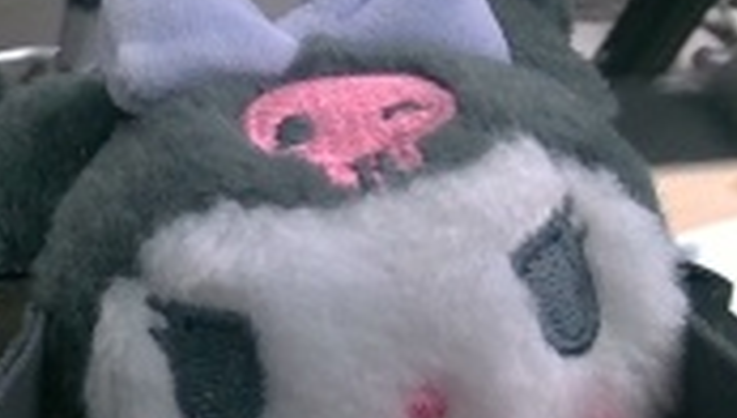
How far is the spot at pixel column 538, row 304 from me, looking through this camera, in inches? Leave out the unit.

3.3

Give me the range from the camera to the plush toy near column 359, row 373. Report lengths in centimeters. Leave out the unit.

7.7

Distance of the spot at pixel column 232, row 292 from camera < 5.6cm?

No

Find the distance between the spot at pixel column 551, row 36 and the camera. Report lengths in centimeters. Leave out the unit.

13.1

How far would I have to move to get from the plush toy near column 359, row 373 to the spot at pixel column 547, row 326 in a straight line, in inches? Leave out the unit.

0.7

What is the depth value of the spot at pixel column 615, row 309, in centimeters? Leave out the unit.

8.8

